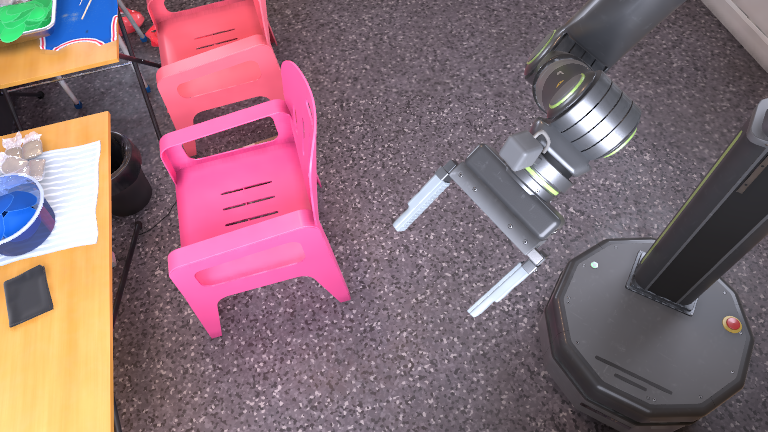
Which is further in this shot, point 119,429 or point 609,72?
point 609,72

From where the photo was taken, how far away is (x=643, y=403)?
4.496 feet

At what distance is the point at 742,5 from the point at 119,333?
9.016 ft

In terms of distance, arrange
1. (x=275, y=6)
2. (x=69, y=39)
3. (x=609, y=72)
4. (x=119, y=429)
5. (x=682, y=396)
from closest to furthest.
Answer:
(x=682, y=396), (x=119, y=429), (x=69, y=39), (x=609, y=72), (x=275, y=6)

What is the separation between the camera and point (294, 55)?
2472 millimetres

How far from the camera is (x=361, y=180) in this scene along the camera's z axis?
2.09 metres

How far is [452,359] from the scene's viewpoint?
1.72 m

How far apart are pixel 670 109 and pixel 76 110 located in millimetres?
2480

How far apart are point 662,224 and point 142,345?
181.5cm

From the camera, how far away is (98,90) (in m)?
2.43

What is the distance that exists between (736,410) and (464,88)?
1.48 m

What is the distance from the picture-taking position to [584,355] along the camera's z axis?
4.724 feet

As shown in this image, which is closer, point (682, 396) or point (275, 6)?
point (682, 396)

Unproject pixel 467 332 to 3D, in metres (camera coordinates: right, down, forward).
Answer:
(0.268, 0.374, 1.758)

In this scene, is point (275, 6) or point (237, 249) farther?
point (275, 6)

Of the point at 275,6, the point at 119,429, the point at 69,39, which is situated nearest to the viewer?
the point at 119,429

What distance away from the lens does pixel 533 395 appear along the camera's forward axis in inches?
64.78

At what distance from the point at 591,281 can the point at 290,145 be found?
1030mm

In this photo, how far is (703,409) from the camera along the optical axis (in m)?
1.36

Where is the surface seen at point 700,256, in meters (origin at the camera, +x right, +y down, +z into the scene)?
(0.741, 0.095, 1.283)

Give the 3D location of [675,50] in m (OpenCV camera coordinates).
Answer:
(1.249, -0.709, 2.349)

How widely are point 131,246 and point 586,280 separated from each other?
1495 mm

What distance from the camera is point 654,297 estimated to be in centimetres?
150.3
